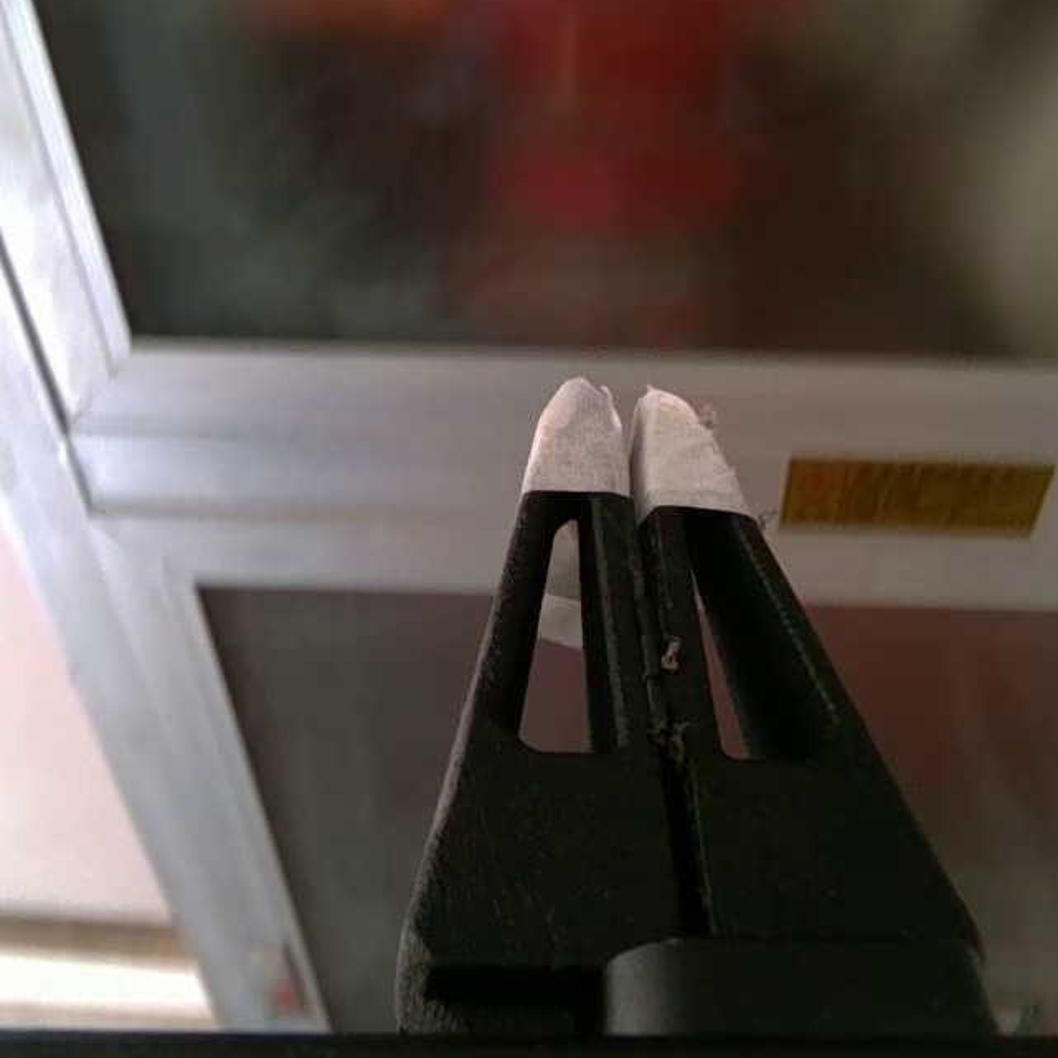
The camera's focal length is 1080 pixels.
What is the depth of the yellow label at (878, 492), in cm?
37.8
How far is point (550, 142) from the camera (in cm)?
32.2
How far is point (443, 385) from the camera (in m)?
0.375
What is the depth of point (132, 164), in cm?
33.5
